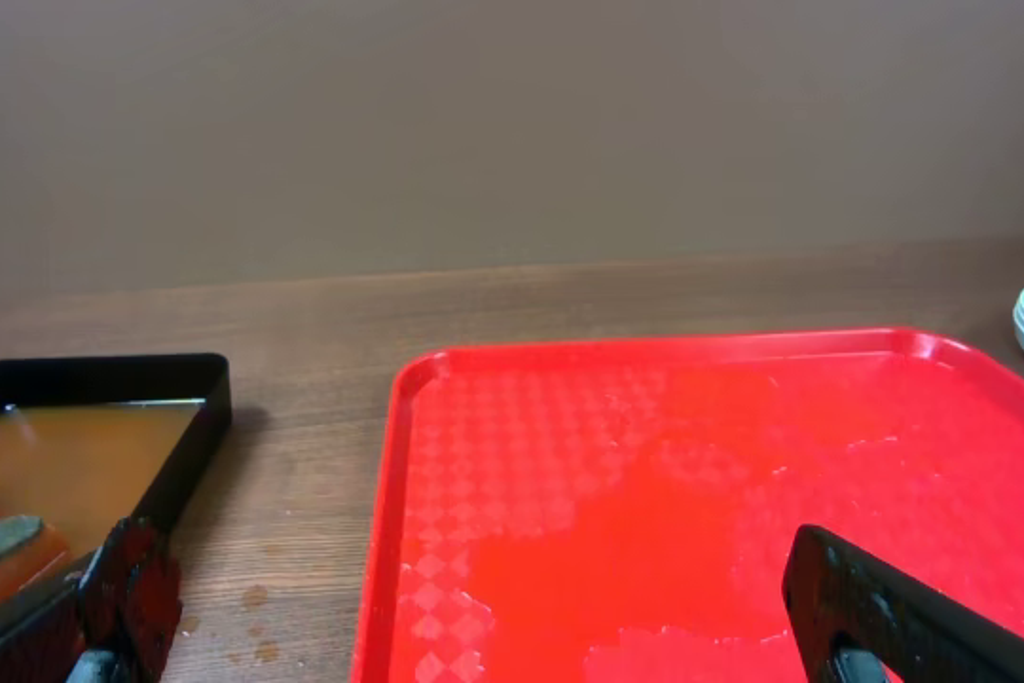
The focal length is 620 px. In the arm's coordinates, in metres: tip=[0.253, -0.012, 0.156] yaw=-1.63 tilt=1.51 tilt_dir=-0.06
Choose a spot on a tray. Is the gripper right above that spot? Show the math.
Tray: pixel (607, 475)
Where the gripper would land: below the picture
Offset right in the picture ≈ 0.068 m
Offset up in the picture ≈ 0.202 m
Picture right, in the arm's axes = (cos(yaw), sin(yaw)) = (cos(-1.63), sin(-1.63)) = (-0.059, -0.998)
Picture up, in the arm's axes = (-sin(yaw), cos(yaw)) = (0.998, -0.059)
Move = offset right * picture right + offset up * picture up = 0.068 * (-0.059, -0.998) + 0.202 * (0.998, -0.059) = (0.198, -0.080) m
Target = tip + move = (0.253, -0.012) + (0.198, -0.080) = (0.451, -0.092) m
Length of the move = sqrt(0.198^2 + (-0.080)^2) = 0.214 m
Lined up (within 0.02 m)? 0.214 >= 0.02, so no
